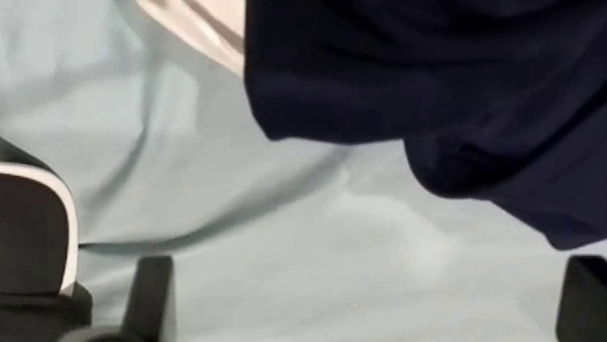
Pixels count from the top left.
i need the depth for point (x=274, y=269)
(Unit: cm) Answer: ~38.3 centimetres.
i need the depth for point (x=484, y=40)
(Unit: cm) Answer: ~20.7 centimetres.
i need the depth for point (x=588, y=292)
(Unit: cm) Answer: ~15.3 centimetres.
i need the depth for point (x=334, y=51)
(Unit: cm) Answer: ~21.7 centimetres.
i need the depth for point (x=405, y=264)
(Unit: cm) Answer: ~38.7 centimetres.
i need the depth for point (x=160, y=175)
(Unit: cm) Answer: ~34.2 centimetres.
